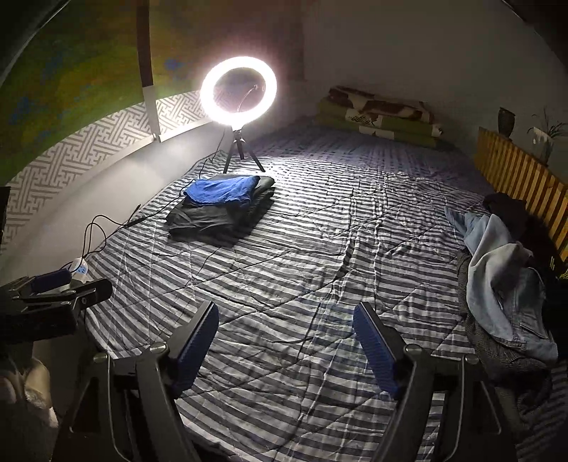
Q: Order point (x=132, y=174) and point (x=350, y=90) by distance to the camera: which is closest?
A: point (x=132, y=174)
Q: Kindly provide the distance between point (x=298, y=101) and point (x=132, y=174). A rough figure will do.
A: roughly 1446 millimetres
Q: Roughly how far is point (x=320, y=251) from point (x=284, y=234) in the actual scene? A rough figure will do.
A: roughly 95 millimetres
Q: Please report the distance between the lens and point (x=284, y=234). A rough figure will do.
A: roughly 491 millimetres
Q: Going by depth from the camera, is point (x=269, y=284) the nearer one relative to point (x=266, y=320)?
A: no
